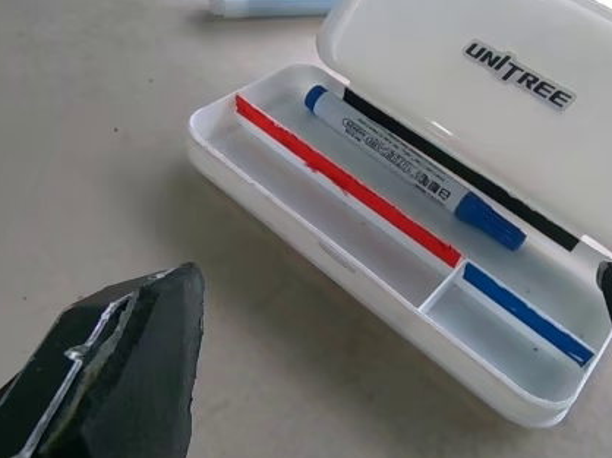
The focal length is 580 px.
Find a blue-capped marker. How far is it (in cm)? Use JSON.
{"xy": [334, 111], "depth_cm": 29.1}
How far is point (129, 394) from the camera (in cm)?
6.7
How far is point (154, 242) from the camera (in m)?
0.232
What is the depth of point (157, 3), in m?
0.343
